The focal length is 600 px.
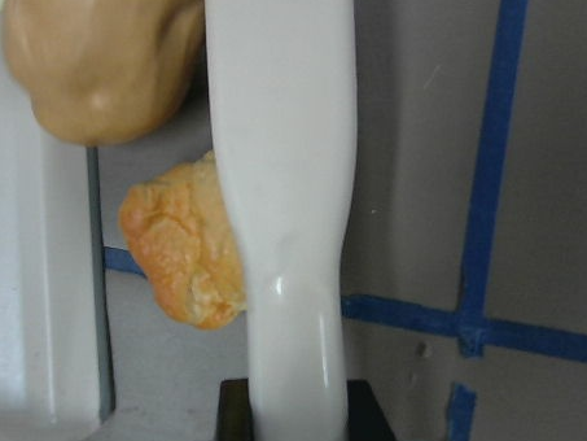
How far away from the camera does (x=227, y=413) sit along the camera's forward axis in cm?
14.0

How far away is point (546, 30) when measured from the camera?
0.225m

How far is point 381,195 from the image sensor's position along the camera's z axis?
228 mm

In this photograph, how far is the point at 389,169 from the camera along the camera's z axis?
0.228 meters

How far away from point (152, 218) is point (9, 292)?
80 millimetres

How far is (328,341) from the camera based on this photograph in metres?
0.152

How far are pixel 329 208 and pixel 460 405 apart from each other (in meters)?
0.111

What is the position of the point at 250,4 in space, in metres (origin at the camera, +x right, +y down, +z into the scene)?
(-0.011, -0.057, 0.156)

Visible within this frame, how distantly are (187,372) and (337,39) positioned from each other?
0.141m

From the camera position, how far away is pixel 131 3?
17.9 cm

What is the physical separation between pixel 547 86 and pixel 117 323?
0.185m

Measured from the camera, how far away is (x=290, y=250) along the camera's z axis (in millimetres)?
155

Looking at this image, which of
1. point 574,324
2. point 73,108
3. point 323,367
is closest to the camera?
point 323,367

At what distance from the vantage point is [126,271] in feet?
0.768

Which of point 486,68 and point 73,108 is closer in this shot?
point 73,108

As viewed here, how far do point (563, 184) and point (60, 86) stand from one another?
179mm

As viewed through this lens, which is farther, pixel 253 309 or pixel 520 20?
pixel 520 20

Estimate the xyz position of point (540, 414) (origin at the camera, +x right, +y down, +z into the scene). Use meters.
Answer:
(0.088, 0.069, 0.225)

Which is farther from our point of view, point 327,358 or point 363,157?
point 363,157

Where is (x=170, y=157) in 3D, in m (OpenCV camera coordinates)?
(-0.048, -0.025, 0.233)

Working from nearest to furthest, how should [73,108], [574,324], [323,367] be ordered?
[323,367] < [73,108] < [574,324]

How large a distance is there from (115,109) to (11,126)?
0.068 meters

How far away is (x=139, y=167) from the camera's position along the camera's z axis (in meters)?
0.234
